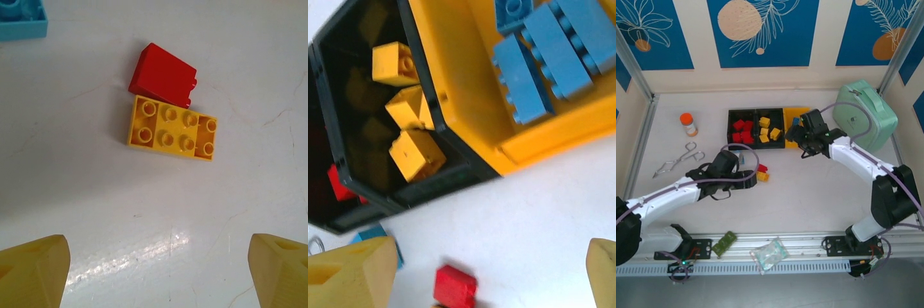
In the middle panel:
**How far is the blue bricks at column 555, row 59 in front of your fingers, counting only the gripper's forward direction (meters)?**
It's 0.113 m.

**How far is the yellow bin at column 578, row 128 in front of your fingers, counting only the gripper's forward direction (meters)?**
It's 0.083 m.

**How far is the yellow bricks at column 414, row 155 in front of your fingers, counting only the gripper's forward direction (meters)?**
It's 0.145 m.

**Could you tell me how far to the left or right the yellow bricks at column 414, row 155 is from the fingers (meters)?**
For the yellow bricks at column 414, row 155: 0.071 m left.

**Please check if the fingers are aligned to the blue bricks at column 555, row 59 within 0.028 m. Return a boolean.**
false

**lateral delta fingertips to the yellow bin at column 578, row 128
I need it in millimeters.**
Something like 54 mm right.

